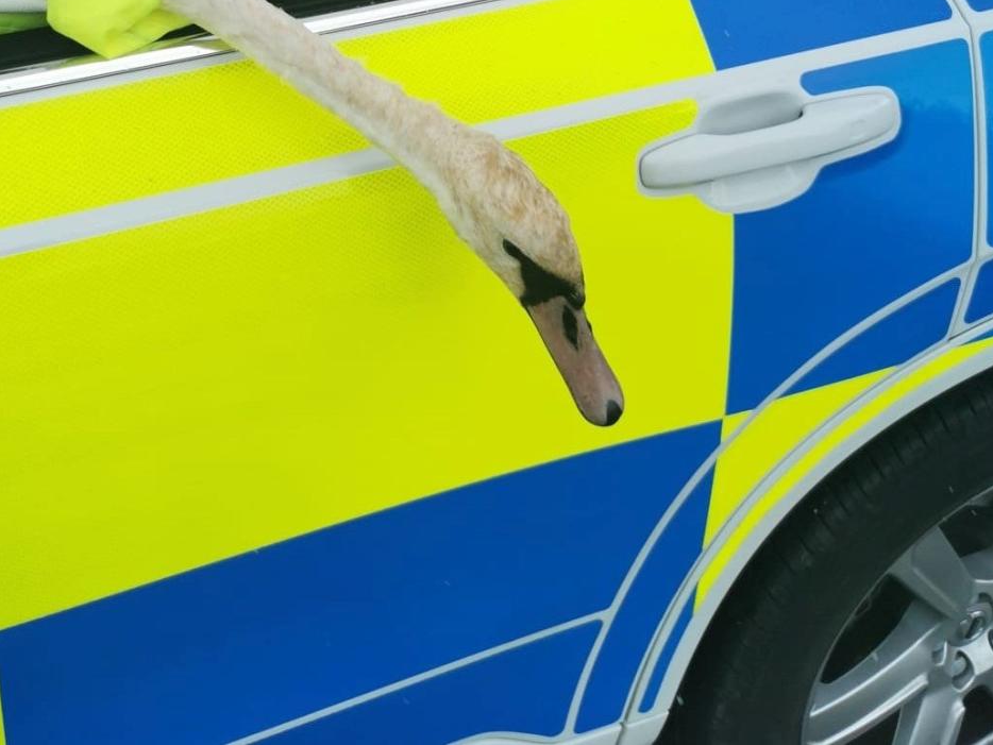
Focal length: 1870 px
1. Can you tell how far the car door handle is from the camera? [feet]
around 4.9ft
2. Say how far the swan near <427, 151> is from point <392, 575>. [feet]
around 1.2ft
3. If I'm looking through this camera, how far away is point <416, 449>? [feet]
around 4.8ft
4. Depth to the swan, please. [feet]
around 4.6ft
